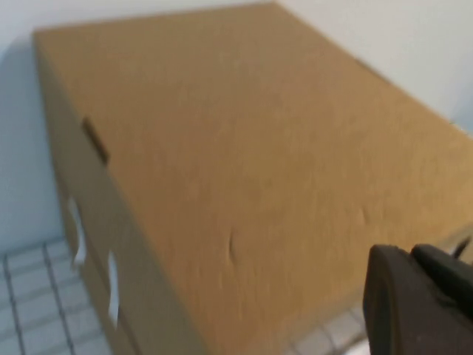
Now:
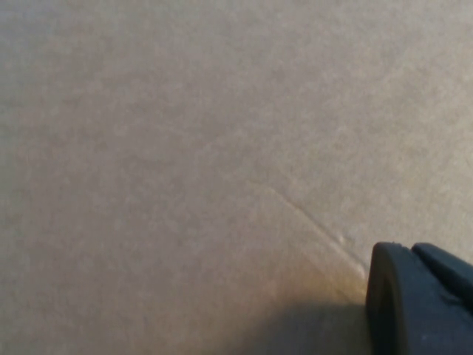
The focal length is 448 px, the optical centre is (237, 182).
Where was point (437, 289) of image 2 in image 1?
on the gripper
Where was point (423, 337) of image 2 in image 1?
on the gripper
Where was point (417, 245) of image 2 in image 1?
on the gripper
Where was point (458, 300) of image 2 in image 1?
on the gripper
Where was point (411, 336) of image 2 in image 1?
on the gripper
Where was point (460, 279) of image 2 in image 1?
on the gripper
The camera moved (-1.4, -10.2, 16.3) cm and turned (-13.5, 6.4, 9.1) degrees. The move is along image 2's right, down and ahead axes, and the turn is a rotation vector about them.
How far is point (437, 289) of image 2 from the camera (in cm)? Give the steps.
Same point in image 1: it moves with the camera, so can't triangulate
Estimated depth ≈ 9.2 cm
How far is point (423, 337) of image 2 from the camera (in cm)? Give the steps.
Same point in image 1: it moves with the camera, so can't triangulate
Estimated depth ≈ 7.6 cm
